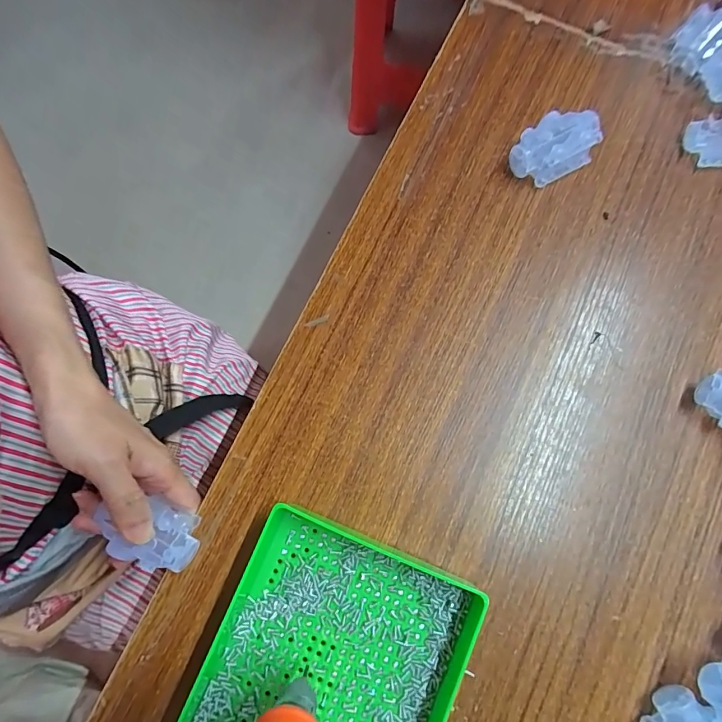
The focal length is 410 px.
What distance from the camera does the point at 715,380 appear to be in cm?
28.5

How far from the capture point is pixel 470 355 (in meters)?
0.320

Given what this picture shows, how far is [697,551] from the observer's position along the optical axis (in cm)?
26.8

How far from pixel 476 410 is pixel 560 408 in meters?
0.063

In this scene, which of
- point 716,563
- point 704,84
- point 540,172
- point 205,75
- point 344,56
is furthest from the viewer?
point 205,75

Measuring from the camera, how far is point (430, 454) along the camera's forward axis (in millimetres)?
300

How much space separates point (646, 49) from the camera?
40.4 centimetres

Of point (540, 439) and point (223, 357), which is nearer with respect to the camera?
point (540, 439)

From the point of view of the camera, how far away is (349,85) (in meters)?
1.126

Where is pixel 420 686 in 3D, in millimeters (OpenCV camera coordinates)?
(38, 209, 242)

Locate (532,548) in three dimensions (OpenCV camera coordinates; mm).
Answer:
(122, 133, 275)

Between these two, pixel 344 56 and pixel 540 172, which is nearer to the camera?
pixel 540 172

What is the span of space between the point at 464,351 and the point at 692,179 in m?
0.255

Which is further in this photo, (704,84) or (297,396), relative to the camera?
(704,84)

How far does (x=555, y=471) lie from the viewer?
291 mm

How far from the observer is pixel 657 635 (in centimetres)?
25.3

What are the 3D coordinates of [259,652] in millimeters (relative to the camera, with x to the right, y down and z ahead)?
(-66, 192, 255)

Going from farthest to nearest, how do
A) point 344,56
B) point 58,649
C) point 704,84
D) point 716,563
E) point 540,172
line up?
point 344,56, point 58,649, point 704,84, point 540,172, point 716,563

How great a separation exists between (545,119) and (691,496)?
1.025 feet

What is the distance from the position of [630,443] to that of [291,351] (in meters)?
0.264

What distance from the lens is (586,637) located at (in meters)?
0.257

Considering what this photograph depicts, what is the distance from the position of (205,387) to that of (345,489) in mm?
203

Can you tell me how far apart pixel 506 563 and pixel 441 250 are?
24.4cm
